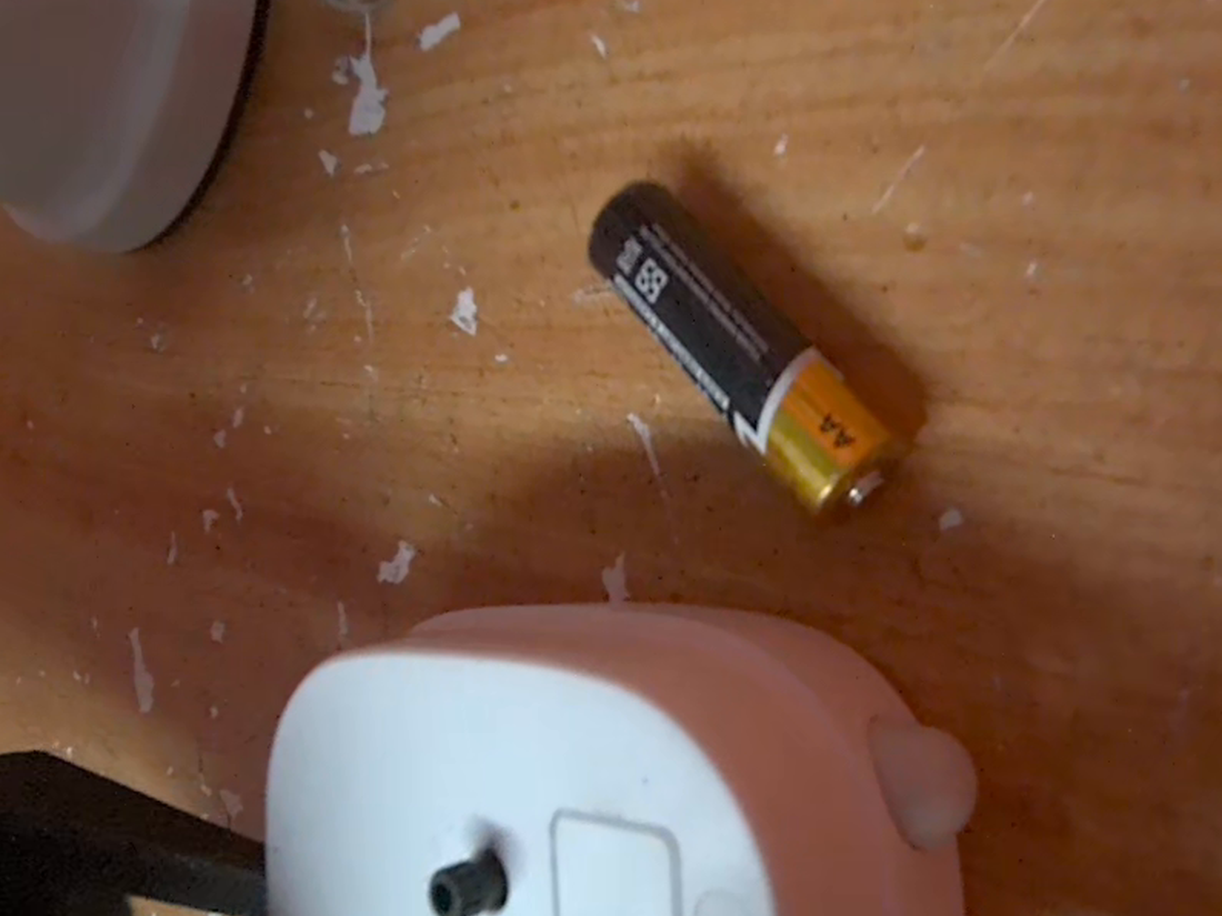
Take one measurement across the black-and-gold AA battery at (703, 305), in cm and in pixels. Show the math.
True size ≈ 4.9 cm
Endpoints: (611, 200), (867, 492)
Size in the image = sqrt((867 - 611)^2 + (492 - 200)^2) = 388 px
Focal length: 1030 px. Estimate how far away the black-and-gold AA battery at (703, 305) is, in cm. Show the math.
Distance = focal length * true size / size in the image = 1030 * 4.9 / 388 = 13.0 cm
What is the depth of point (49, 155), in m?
0.20
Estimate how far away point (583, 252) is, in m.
0.15
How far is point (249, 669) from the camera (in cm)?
21.6
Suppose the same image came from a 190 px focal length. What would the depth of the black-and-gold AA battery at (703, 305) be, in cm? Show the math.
Distance = focal length * true size / size in the image = 190 * 4.9 / 388 = 2.4 cm
